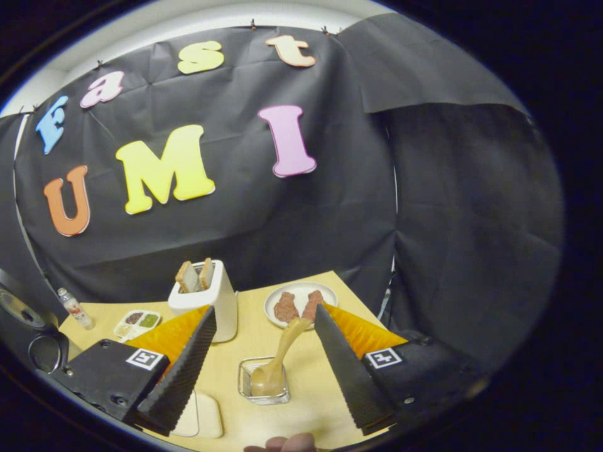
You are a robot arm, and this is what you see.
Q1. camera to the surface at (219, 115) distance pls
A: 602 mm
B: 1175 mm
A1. A

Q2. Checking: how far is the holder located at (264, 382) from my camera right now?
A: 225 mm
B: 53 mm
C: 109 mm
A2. A

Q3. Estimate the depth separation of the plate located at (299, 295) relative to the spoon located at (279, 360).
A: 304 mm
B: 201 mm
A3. A

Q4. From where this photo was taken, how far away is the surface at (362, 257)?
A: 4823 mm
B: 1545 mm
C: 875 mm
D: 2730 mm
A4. C

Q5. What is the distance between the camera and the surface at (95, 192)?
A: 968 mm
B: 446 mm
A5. B

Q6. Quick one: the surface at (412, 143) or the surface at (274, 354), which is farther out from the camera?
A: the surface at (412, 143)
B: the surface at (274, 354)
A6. A

